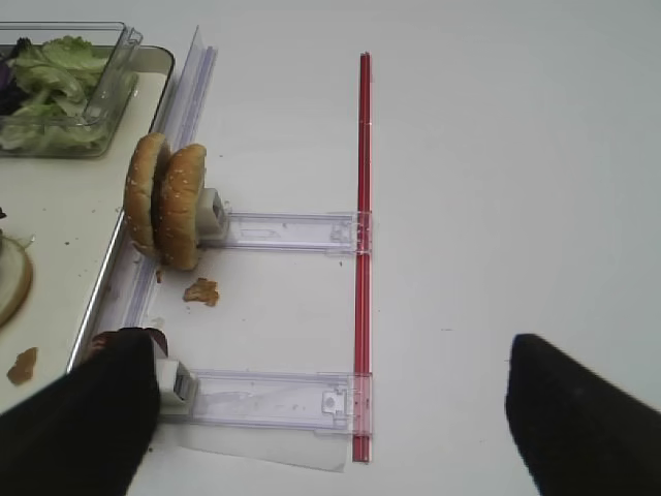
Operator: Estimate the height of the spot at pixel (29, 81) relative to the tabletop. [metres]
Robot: Its height is 0.040 m.
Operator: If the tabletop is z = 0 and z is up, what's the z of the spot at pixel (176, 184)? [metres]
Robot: It's 0.077 m up.
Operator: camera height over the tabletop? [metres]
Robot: The camera is at 0.334 m.
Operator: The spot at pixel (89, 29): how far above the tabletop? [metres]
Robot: Its height is 0.033 m.
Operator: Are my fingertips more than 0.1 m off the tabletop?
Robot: Yes
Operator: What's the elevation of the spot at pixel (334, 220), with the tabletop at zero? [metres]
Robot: It's 0.000 m up.
